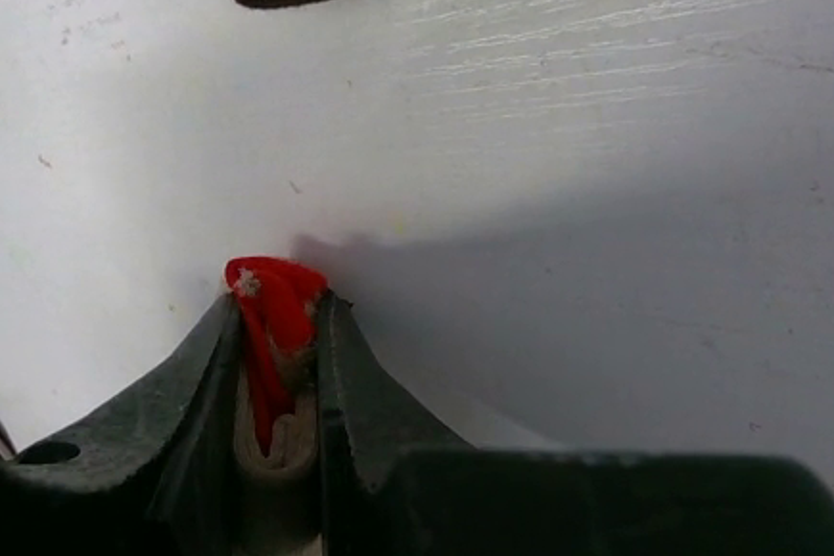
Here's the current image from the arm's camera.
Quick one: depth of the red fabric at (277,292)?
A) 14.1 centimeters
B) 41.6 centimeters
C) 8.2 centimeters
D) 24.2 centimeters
A
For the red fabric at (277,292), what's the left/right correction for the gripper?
Left: 0.1 centimeters.
